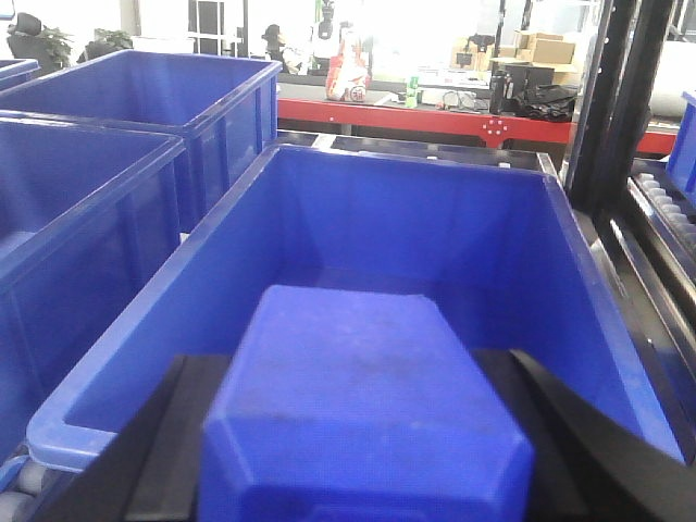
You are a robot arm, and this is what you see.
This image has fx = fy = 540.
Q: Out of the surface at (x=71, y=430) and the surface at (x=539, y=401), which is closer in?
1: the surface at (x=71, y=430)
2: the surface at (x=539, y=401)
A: 2
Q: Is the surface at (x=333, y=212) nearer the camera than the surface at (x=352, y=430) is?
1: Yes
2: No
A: 2
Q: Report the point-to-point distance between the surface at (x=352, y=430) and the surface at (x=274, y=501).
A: 1.3 cm
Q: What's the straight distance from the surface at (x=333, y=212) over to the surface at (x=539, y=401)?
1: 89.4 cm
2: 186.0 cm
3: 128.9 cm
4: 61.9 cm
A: 4
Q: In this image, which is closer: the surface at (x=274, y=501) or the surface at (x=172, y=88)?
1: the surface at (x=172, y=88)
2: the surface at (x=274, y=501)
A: 2
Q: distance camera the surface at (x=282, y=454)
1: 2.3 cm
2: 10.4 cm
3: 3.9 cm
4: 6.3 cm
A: 4
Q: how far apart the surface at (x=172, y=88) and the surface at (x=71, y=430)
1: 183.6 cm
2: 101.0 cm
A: 2
